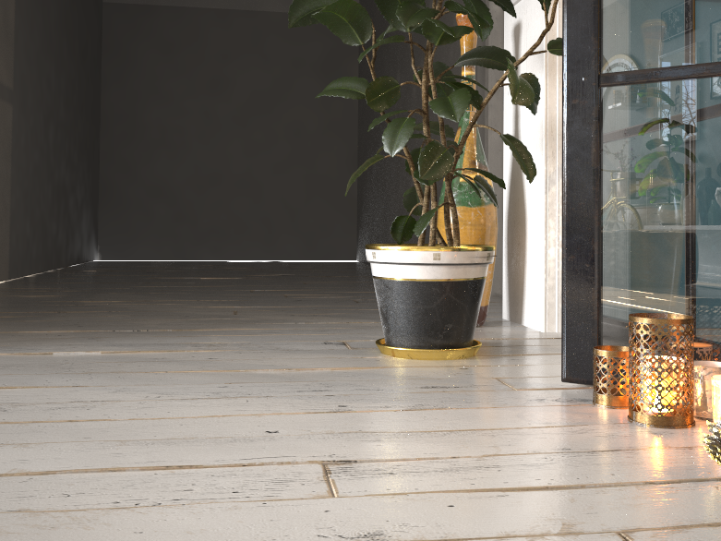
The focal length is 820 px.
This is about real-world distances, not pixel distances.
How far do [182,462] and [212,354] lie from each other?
1.02 meters

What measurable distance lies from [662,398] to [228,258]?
24.2 feet

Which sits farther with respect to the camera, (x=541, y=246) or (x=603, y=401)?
(x=541, y=246)

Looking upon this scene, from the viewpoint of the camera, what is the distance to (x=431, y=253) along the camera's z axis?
2078 millimetres

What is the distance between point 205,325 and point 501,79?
1.36 meters

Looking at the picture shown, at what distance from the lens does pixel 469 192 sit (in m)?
2.78

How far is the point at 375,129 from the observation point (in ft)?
24.7

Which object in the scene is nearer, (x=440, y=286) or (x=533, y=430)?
(x=533, y=430)

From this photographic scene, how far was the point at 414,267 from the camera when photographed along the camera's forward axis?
2102mm

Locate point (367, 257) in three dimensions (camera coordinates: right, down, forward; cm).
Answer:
(2, -4, 222)

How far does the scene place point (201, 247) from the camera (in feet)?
27.8

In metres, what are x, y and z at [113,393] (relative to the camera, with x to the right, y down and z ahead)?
(-0.50, 0.25, 1.69)

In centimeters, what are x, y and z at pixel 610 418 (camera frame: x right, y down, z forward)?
(45, 27, 148)

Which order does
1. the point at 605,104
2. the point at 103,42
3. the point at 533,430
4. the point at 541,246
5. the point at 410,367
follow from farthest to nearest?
the point at 103,42 → the point at 541,246 → the point at 410,367 → the point at 605,104 → the point at 533,430

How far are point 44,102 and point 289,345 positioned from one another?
14.2 ft

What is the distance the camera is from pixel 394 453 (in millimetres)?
1249

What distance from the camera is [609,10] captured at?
1685 mm

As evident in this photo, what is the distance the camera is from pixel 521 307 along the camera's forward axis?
9.62 feet

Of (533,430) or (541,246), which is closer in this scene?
(533,430)

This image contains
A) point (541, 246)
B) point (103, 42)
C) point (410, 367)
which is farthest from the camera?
point (103, 42)

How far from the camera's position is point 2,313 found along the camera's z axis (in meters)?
3.21

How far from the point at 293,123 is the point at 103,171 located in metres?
1.98

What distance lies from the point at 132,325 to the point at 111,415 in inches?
54.6
